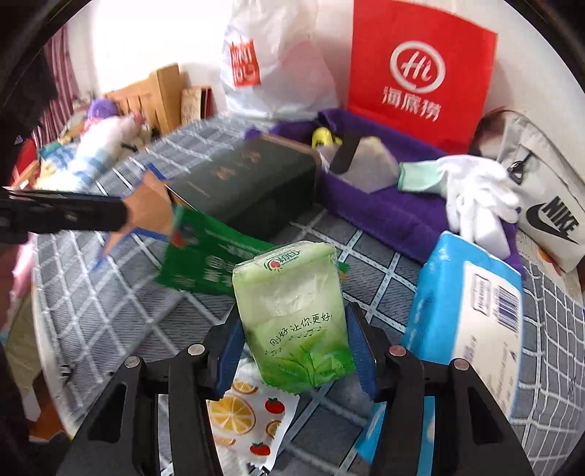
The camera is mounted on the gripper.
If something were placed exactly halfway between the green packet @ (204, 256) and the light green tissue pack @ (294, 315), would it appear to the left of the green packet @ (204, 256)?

no

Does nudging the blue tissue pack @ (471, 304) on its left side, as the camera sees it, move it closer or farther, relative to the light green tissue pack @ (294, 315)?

farther

